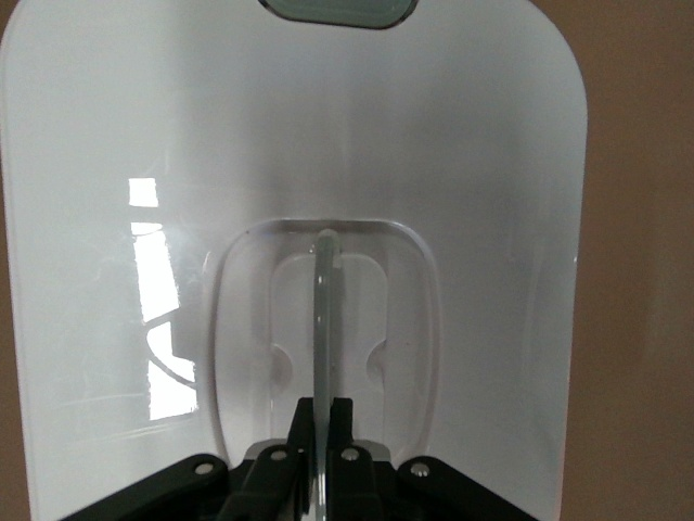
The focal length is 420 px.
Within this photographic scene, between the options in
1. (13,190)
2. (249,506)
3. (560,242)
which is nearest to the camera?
(249,506)

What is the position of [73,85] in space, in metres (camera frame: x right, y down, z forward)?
(-0.109, -0.071, 0.164)

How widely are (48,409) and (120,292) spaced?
5.7 cm

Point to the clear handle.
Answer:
(323,315)

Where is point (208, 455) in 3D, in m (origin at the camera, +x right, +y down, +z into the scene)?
(-0.039, 0.052, 0.115)

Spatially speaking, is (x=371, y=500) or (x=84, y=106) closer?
(x=371, y=500)

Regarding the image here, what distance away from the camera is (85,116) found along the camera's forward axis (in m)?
0.165

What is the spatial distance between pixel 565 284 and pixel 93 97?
22.6cm

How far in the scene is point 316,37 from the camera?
175 mm

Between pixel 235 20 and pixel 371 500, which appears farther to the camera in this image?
pixel 235 20

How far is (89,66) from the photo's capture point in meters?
0.164

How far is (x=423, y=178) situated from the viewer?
18.9 cm

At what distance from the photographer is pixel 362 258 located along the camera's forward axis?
0.618 ft

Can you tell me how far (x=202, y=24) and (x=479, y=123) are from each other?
12.6cm

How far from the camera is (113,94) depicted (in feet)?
0.545

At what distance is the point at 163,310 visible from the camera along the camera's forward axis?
0.177 meters

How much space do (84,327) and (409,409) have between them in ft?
0.481

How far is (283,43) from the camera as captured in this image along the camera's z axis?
0.173m
